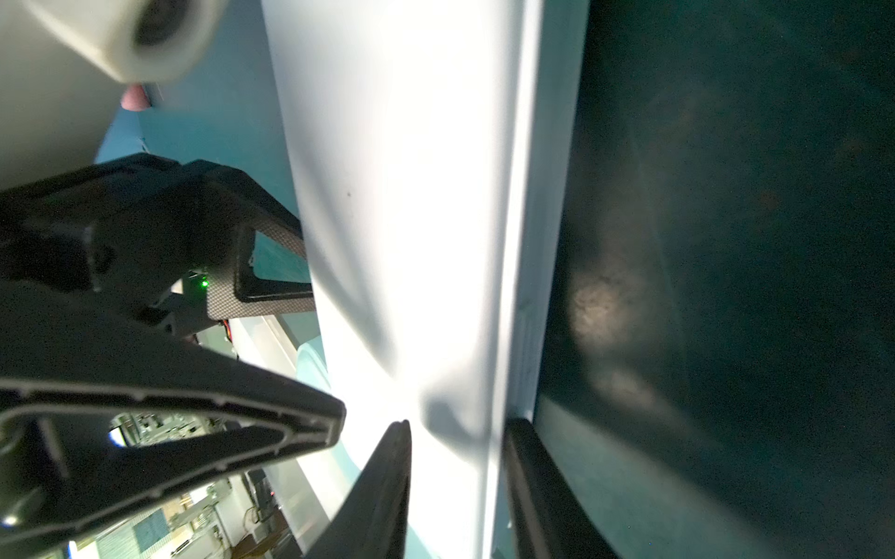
Does pointing the jaws straight at the white pencil case at (x=411, y=193) require an upward or a downward shift in the gripper camera image?
[1] up [2] down

1

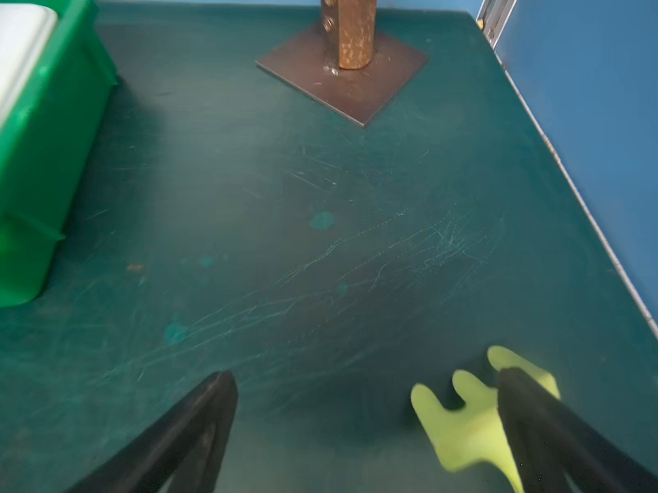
Does pointing the jaws straight at the plate at (x=341, y=75) require an upward or a downward shift in the gripper camera image?
[1] down [2] up

2

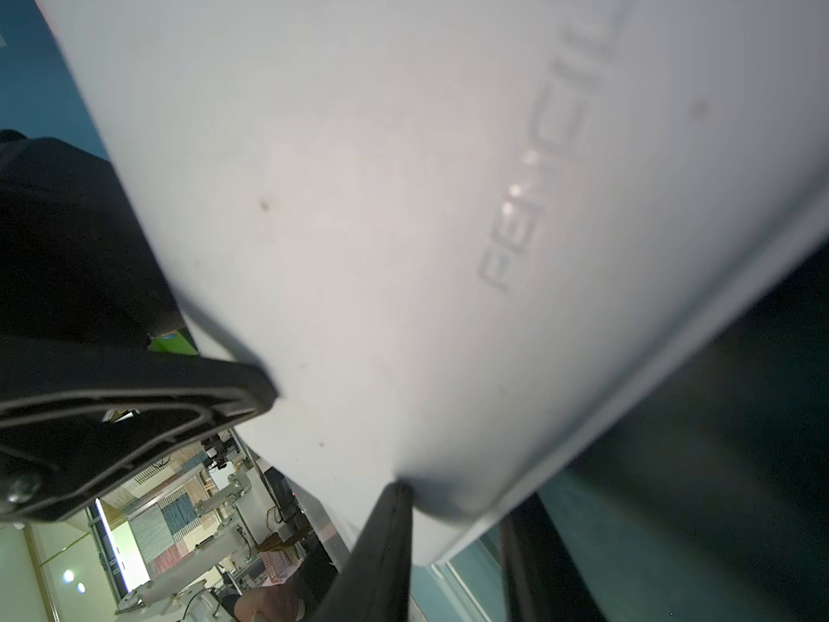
Does pointing the jaws straight at the white pencil case at (x=428, y=192) require an upward or a downward shift in the gripper camera image?
[1] down [2] up

2

